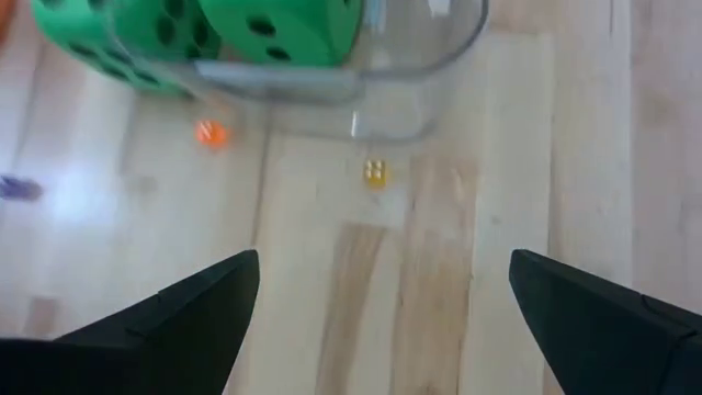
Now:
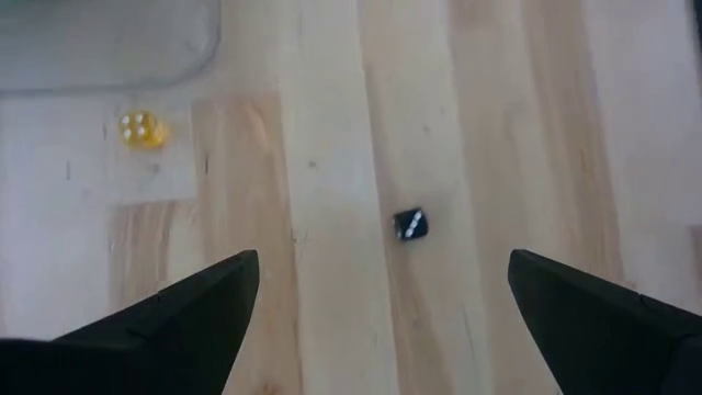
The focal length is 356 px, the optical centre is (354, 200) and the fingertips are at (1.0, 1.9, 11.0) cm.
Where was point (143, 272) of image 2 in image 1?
[353, 276]
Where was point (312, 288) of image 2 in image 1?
[478, 318]
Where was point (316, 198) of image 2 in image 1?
[494, 247]
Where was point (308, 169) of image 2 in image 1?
[493, 224]
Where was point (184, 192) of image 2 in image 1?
[394, 223]
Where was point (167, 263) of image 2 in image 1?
[371, 273]
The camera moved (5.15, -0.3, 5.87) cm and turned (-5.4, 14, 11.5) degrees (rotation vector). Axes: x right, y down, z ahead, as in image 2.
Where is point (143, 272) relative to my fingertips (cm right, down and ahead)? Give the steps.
Same point in image 1: (353, 276)
Lens distortion: small
Corrected for the turn = (353, 276) rotated by (5.4, -14, -11.5) degrees = (278, 251)
Shift in x = 278 - 143 = 135 px
Pixels from centre = 278 - 354 = -76 px
Depth = (focal length * move right - pixels from centre * move ahead) / shift = (356 * 5.15 - (-76) * 5.87) / 135 = (1833.4 - (-446.12)) / 135 = 2279.52 / 135 = 16.9 cm
Right of the camera = (x - centre x) * depth / focal length = (143 - 354) * 16.9 / 356 = -10.0 cm
Down from the camera = (y - centre y) * depth / focal length = (272 - 200) * 16.9 / 356 = 3.4 cm
Offset = (right, down, depth) - fingertips = (-10.0, 3.4, 16.9) - (1.0, 1.9, 11.0) = (-11.0, 1.5, 5.9) cm
Between the fingers? no
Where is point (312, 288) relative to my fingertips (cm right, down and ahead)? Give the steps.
Same point in image 1: (478, 318)
Lens distortion: small
Corrected for the turn = (478, 318) rotated by (5.4, -14, -11.5) degrees = (401, 260)
Shift in x = 401 - 312 = 89 px
Pixels from centre = 401 - 354 = 47 px
Depth = (focal length * move right - pixels from centre * move ahead) / shift = (356 * 5.15 - 47 * 5.87) / 89 = (1833.4 - 275.89) / 89 = 1557.51 / 89 = 17.5 cm
Right of the camera = (x - centre x) * depth / focal length = (312 - 354) * 17.5 / 356 = -2.1 cm
Down from the camera = (y - centre y) * depth / focal length = (288 - 200) * 17.5 / 356 = 4.3 cm
Offset = (right, down, depth) - fingertips = (-2.1, 4.3, 17.5) - (1.0, 1.9, 11.0) = (-3.1, 2.4, 6.5) cm
Between the fingers? no
